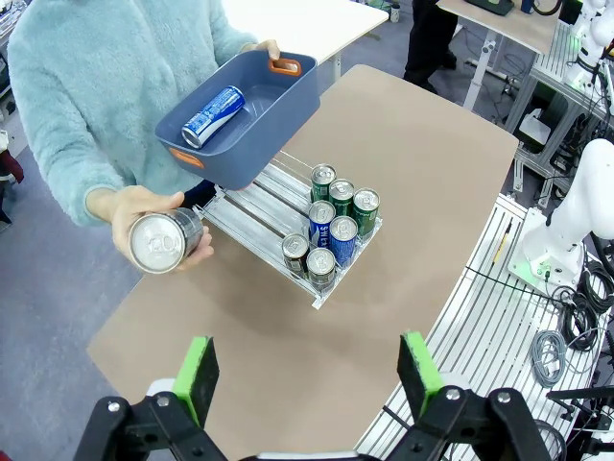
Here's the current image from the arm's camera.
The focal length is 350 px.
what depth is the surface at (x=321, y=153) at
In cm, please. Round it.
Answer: roughly 89 centimeters
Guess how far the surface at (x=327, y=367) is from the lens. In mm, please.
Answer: roughly 647 millimeters
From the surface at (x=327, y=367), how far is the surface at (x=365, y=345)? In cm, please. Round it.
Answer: roughly 9 centimeters
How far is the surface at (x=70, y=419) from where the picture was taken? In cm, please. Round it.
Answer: roughly 132 centimeters
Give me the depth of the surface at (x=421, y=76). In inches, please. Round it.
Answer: roughly 82 inches
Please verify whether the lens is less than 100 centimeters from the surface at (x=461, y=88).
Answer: no
